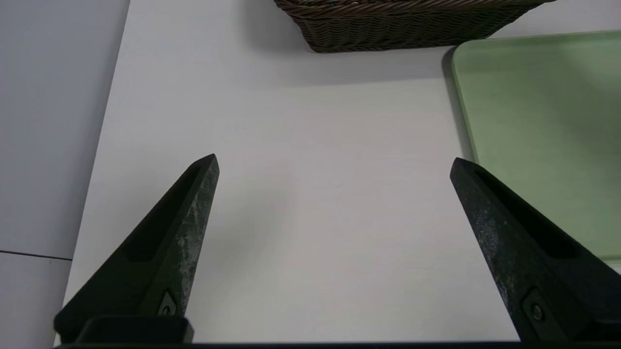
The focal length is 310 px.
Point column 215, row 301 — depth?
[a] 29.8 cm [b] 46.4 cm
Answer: a
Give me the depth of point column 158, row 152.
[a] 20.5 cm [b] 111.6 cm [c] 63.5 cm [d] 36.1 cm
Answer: d
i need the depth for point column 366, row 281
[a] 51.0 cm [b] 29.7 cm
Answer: b
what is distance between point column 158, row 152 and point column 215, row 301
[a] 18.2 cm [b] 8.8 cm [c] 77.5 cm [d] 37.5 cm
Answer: a
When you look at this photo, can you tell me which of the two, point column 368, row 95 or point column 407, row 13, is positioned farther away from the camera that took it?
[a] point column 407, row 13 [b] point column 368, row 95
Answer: b
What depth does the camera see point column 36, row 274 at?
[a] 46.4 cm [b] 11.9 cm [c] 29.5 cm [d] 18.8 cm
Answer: c
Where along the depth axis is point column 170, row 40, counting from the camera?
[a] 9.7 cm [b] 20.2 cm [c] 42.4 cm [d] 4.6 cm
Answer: c
